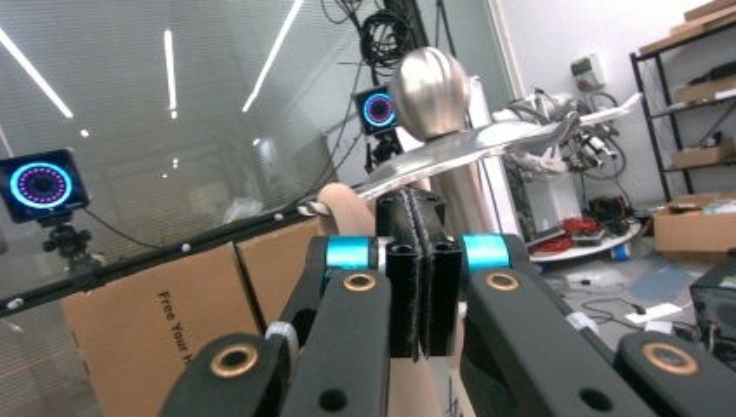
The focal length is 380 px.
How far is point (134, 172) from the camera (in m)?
2.270
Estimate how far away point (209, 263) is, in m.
1.604
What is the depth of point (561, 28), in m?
2.962
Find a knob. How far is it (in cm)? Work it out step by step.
Pixel: (429, 82)
Endpoints: (418, 50), (443, 135)
Span in the image = sqrt((443 - 418)^2 + (135 - 50)^2) = 89 px
Real span ≈ 3.5 cm
Distance = focal length * real span / span in the image = 380 * 3.5 / 89 = 14.9 cm
